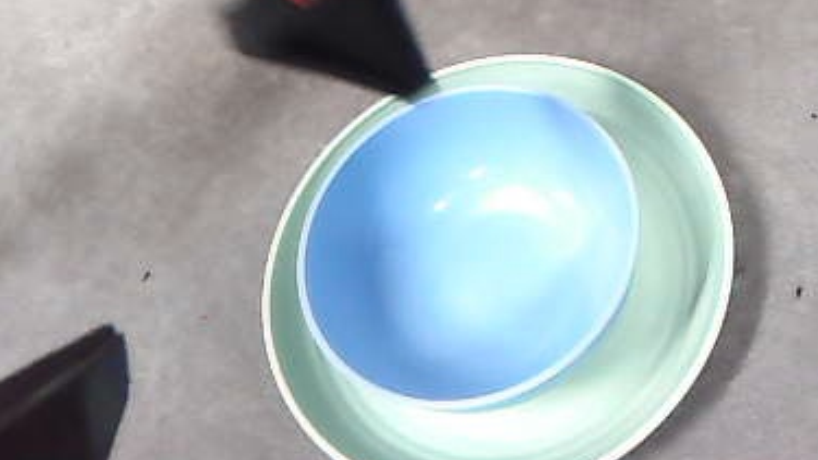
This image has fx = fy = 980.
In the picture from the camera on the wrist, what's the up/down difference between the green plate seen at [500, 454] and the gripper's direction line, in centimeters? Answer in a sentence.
In the gripper frame, the vertical correction needed to align with the green plate is 18.9 centimetres down.
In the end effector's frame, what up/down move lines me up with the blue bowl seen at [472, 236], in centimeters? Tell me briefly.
It's 13.5 centimetres down.
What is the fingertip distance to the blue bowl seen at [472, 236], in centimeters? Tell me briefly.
Distance from the fingertips to the blue bowl: 31.5 centimetres.
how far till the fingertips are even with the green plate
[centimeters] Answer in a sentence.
Only counting the approach direction, the green plate is forward of the fingertip plane by 20.7 centimetres.
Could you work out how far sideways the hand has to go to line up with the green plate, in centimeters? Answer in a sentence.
Relative to the jaws, the side-to-side position of the green plate is 0.5 centimetres to the right.
